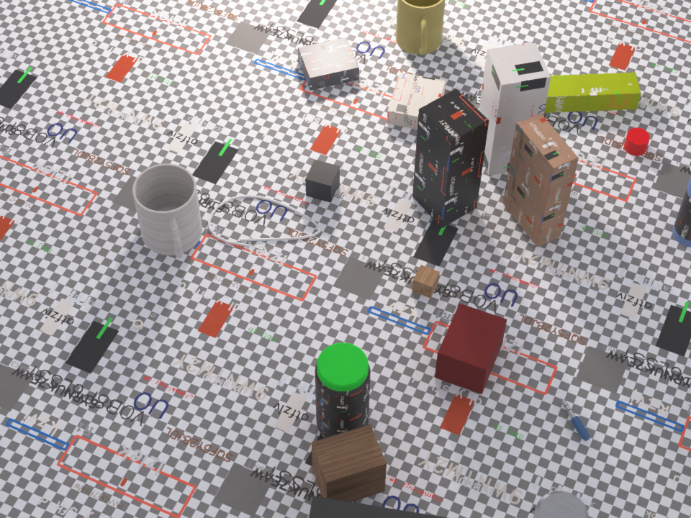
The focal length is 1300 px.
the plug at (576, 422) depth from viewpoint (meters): 1.7
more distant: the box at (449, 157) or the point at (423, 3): point at (423, 3)
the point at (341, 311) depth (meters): 1.8
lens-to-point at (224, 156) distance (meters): 2.0
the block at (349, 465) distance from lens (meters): 1.6
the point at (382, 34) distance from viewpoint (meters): 2.2
